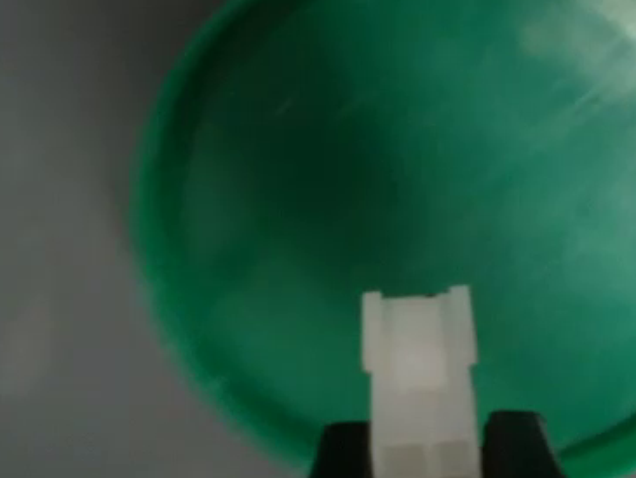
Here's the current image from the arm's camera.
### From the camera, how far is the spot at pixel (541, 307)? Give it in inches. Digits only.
5.5

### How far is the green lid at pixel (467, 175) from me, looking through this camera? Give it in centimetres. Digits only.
13.2

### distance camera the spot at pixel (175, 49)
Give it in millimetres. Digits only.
132

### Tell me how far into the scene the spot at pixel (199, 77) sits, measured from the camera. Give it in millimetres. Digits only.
130

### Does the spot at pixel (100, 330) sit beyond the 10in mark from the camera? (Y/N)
N.

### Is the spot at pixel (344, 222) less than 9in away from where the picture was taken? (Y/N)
Y.

